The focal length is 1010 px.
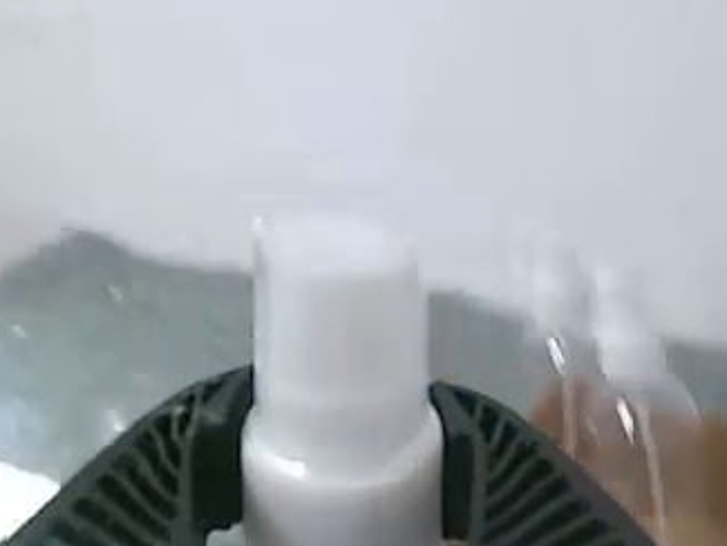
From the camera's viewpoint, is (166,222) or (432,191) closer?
(432,191)

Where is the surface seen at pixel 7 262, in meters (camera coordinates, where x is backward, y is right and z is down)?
(-0.944, -0.326, -0.010)

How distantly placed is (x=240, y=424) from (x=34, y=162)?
781 millimetres

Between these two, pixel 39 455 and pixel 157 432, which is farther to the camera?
pixel 39 455

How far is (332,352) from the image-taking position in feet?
0.357

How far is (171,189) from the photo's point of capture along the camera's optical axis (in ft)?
2.519

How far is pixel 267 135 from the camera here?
2.247 feet

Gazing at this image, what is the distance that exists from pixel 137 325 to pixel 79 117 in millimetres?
186

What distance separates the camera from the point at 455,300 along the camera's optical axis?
64.6 centimetres

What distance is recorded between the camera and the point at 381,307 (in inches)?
4.29

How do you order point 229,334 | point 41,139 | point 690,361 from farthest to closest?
point 41,139, point 229,334, point 690,361

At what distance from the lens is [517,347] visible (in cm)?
59.1

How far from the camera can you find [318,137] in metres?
0.660

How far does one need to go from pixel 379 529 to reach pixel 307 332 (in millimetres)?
24

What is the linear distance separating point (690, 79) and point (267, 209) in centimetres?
32.4

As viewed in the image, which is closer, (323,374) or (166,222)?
(323,374)

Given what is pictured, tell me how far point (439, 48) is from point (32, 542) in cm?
51.1

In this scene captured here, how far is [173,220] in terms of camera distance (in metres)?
0.784

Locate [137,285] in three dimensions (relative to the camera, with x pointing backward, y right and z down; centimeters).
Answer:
(-76.9, -17.0, 0.9)

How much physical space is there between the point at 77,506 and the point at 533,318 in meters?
0.531

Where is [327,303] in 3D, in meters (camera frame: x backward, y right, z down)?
(-0.107, -0.004, 0.003)

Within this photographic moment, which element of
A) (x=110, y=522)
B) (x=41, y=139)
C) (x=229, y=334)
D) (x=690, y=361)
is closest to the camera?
(x=110, y=522)

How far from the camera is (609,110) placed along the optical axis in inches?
21.17
